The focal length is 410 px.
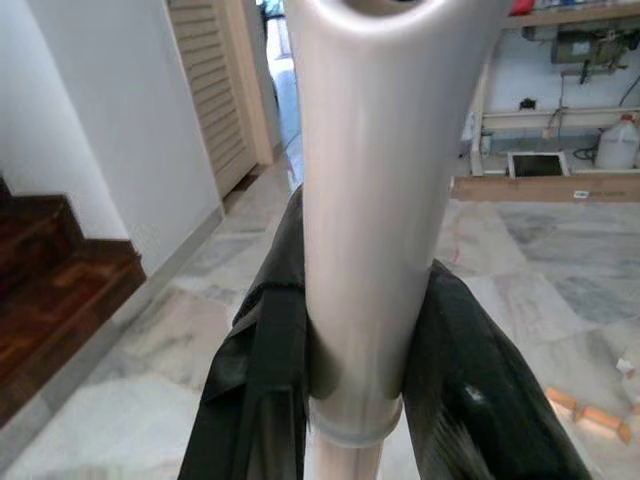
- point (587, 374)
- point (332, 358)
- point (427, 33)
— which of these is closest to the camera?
point (427, 33)

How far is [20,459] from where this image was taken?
3.070 ft

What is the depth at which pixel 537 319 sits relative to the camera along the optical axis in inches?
43.53

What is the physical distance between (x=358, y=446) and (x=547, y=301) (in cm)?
124.1

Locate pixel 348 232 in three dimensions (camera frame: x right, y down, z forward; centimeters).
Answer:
(0.3, -0.1, 5.8)

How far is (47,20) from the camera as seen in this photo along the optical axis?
989 millimetres

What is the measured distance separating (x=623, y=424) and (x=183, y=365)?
41.13 inches

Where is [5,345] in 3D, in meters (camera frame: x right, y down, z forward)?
(-0.792, 0.261, 0.999)

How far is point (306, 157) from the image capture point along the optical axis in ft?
0.193

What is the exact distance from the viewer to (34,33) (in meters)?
0.967

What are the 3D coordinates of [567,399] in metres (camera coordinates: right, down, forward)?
(0.533, 0.353, 0.898)

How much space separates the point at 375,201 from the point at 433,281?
2.7 cm

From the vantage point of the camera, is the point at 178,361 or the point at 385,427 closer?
the point at 385,427

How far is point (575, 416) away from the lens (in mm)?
871

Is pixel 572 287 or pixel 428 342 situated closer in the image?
pixel 428 342

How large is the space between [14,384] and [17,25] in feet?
2.757

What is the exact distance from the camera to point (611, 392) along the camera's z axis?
912 millimetres

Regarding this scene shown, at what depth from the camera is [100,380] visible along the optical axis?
3.634 ft

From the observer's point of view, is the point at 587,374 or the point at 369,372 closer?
the point at 369,372

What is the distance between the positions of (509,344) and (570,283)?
1.352 meters

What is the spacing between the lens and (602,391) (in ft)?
3.000

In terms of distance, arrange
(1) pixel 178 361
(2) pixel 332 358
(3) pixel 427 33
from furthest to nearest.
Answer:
(1) pixel 178 361 → (2) pixel 332 358 → (3) pixel 427 33
